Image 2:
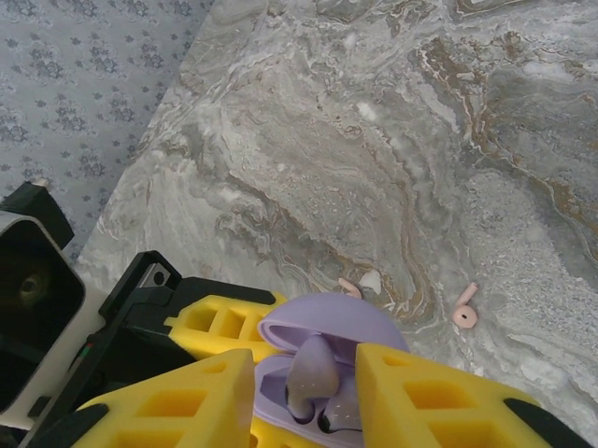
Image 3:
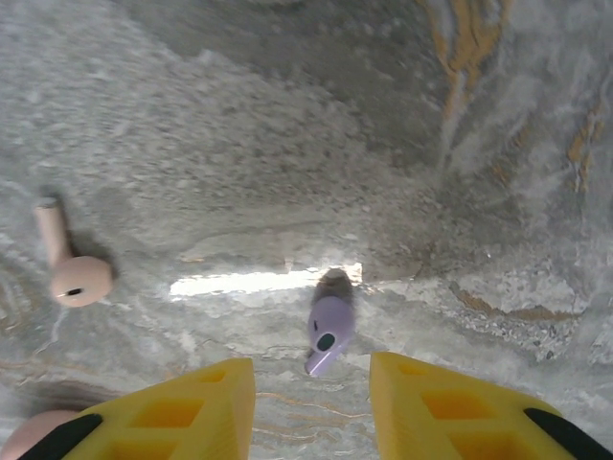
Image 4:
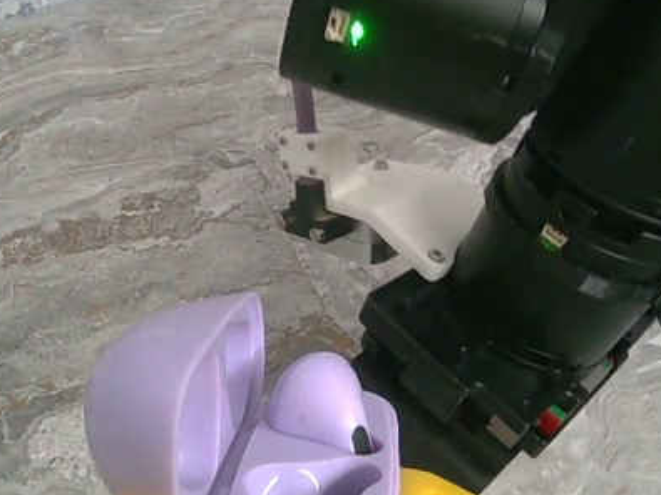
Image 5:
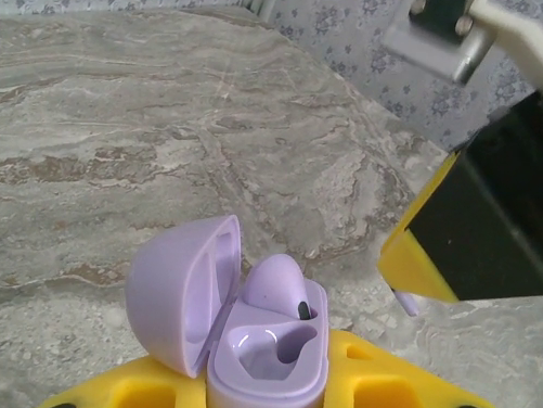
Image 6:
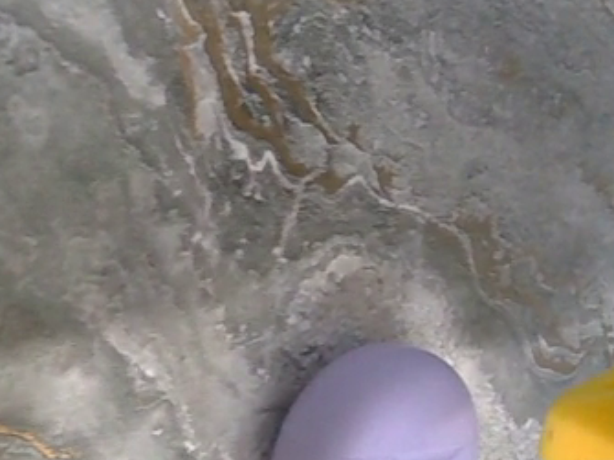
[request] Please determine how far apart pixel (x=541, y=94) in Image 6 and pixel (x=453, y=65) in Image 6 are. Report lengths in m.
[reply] Around 0.040 m
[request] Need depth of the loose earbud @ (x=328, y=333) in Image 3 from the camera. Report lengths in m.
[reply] Around 0.109 m
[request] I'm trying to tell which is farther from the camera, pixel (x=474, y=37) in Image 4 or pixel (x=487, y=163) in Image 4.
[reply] Pixel (x=487, y=163) in Image 4
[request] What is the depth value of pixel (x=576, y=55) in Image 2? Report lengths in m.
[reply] Around 0.281 m
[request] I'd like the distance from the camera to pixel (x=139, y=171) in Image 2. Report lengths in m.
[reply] Around 0.619 m
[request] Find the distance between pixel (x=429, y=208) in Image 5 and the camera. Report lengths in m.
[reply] Around 0.156 m
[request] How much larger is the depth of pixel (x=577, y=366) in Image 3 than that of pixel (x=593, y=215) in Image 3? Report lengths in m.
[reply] Around 0.022 m
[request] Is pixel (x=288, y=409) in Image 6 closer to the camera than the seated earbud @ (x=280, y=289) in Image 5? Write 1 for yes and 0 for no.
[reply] 0
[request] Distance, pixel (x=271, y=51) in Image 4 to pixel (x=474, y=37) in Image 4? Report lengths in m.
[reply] Around 0.427 m
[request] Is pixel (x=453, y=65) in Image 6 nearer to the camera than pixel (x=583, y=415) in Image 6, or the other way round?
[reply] Pixel (x=583, y=415) in Image 6
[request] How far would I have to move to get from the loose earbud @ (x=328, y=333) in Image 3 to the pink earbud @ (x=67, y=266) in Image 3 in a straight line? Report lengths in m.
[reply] Around 0.078 m
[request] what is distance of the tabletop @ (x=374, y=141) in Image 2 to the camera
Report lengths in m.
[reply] Around 0.363 m
